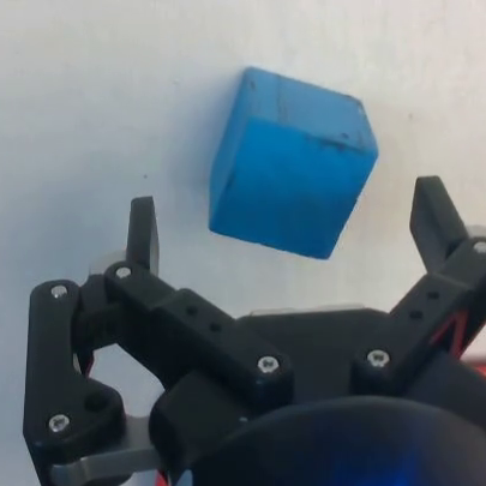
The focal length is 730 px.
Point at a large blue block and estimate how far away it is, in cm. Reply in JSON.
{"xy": [297, 153], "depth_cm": 26.3}
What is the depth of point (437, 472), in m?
0.108
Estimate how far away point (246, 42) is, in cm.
28.9
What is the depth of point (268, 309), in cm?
36.4
